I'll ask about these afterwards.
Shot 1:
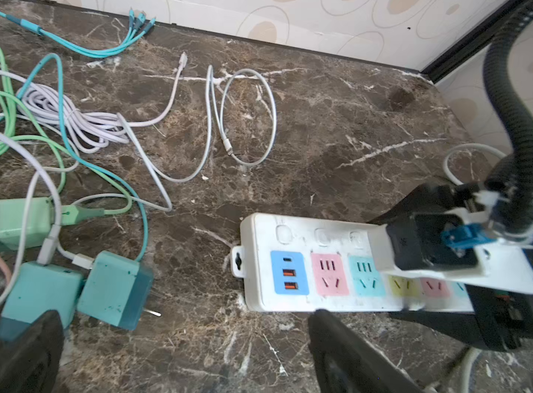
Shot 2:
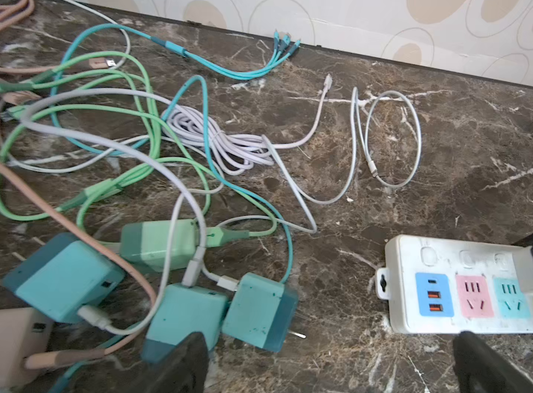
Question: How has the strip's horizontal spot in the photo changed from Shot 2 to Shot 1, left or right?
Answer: left

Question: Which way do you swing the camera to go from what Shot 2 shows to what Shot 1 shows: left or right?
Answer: right

